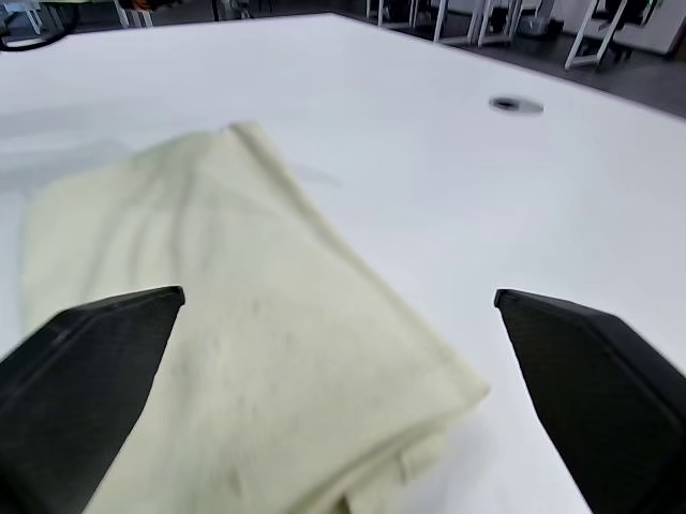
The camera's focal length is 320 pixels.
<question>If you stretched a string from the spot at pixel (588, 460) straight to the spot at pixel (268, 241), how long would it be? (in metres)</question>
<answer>0.175 metres</answer>
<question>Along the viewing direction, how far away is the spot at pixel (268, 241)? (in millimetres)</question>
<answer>200 millimetres</answer>
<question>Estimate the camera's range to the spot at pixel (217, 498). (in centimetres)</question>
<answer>10.1 centimetres</answer>
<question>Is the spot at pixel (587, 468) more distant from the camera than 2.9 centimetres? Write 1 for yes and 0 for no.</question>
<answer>1</answer>
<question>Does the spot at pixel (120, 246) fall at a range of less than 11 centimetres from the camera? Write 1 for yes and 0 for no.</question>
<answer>0</answer>
